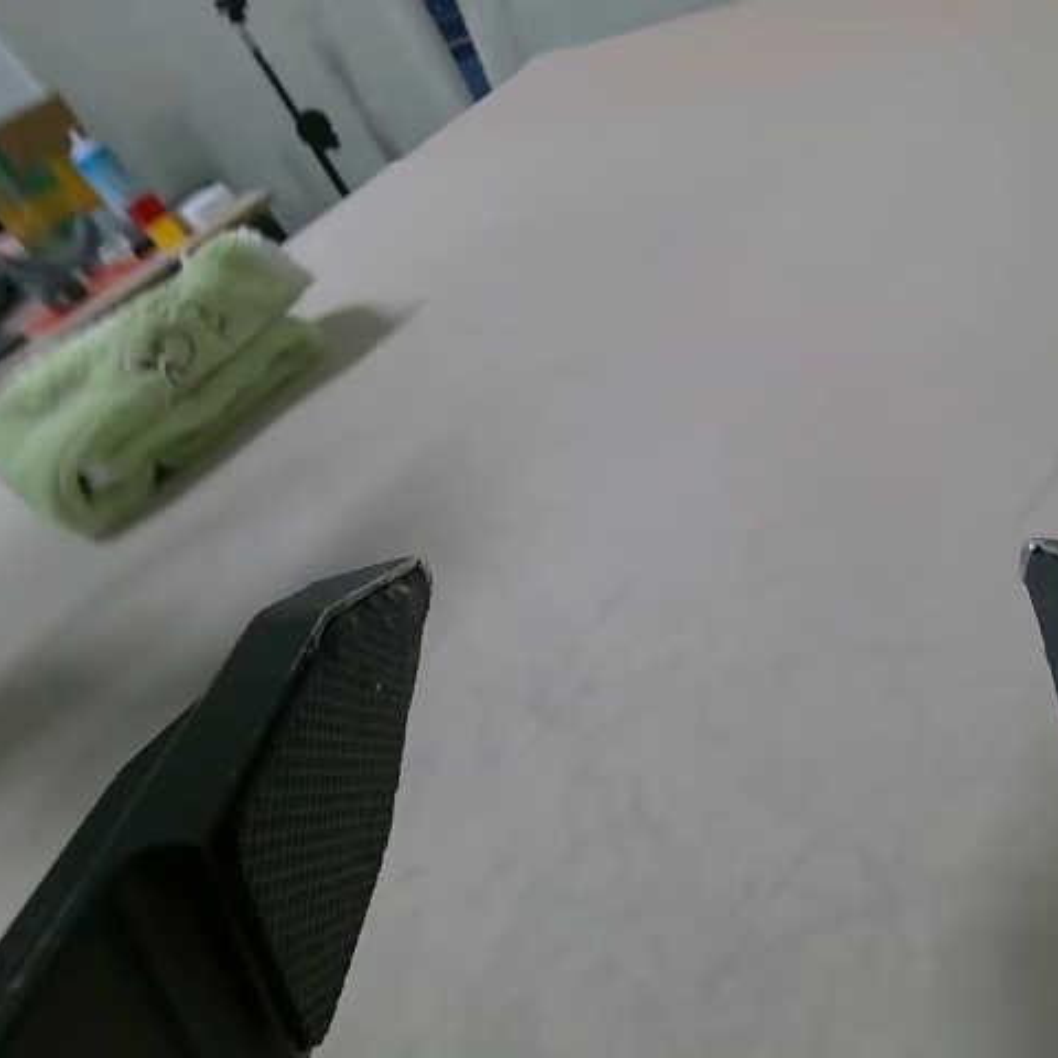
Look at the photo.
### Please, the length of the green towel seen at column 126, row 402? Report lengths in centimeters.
15.8

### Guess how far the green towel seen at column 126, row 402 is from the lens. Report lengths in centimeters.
37.3

